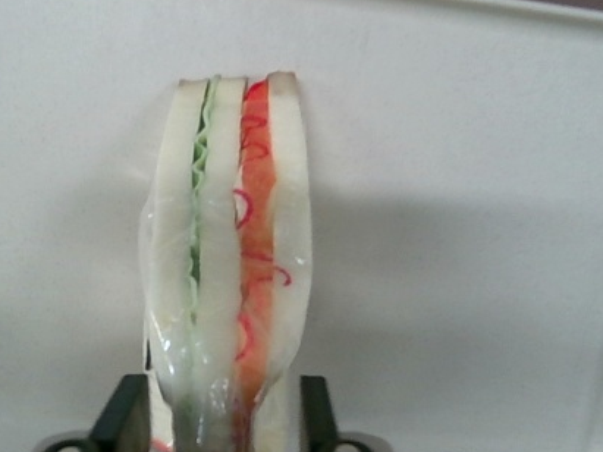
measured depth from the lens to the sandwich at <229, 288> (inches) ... 6
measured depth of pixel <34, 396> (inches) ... 9
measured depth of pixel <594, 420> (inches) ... 11
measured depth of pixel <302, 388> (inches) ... 6
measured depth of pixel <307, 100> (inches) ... 9
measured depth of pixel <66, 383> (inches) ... 9
